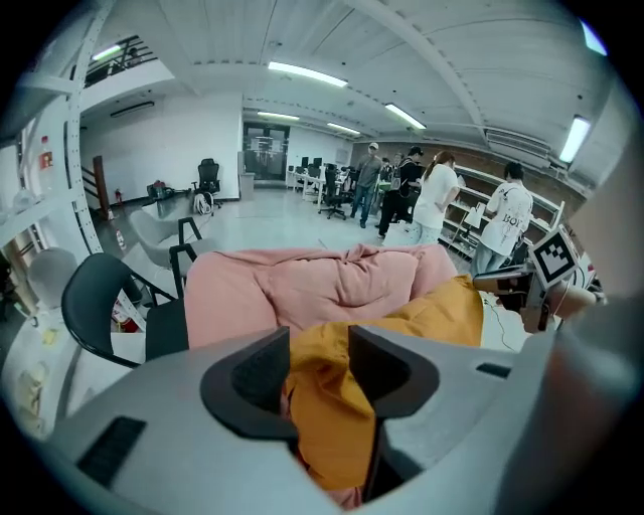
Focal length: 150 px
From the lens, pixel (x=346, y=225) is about 3.08 meters away.
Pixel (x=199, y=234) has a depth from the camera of 1.03 meters.
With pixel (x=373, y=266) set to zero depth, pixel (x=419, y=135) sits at 2.96 meters.
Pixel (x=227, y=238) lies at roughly 2.03 meters from the camera.
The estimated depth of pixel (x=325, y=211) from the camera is 3.64 meters.
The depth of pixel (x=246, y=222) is 2.55 meters.
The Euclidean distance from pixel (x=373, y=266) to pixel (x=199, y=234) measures 1.31 meters.
